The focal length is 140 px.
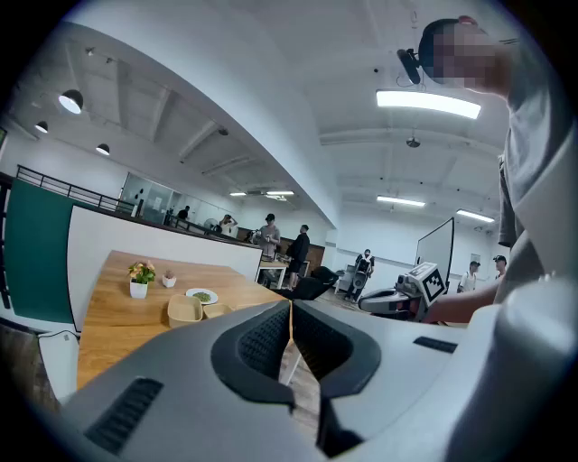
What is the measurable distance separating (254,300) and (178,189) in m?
6.315

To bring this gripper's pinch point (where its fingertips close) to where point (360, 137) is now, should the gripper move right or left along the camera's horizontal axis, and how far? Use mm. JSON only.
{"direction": "right", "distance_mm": 1442}

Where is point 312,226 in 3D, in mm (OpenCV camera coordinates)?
(952, -190, 5118)

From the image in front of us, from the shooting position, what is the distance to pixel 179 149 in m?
3.783

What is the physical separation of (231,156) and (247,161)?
26.22 inches

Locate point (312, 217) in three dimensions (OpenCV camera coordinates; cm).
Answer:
(96.7, -54.2, 518.5)

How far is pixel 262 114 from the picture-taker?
135.1 centimetres

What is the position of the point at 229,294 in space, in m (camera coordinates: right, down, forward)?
(-0.336, 0.365, 0.715)

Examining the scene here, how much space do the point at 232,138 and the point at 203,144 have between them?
1.304m

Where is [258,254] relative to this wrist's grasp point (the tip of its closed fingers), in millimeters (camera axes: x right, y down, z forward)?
(-374, 225, 1566)

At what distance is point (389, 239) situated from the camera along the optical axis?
12.434 ft

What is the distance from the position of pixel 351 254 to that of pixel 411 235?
81.60 inches

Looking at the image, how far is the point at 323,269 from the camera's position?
1.229 metres

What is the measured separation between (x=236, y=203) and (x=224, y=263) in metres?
5.305

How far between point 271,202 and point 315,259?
9.918ft

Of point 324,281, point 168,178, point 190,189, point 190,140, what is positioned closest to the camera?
point 324,281

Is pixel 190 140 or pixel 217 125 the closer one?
pixel 217 125

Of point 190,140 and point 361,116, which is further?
point 190,140

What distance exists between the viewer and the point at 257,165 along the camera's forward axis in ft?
13.967

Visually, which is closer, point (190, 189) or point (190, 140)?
point (190, 140)

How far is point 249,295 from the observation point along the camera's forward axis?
0.793m

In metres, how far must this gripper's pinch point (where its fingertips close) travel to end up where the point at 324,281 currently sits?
1.271

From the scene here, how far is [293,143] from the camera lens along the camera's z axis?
75.56 inches

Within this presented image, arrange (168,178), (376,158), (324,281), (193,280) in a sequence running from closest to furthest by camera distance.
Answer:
(193,280) < (324,281) < (376,158) < (168,178)

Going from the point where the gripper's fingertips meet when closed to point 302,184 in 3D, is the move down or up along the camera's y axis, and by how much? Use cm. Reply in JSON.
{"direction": "up", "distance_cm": 89.8}

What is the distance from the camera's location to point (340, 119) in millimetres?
2029

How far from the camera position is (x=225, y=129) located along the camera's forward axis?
2175 millimetres
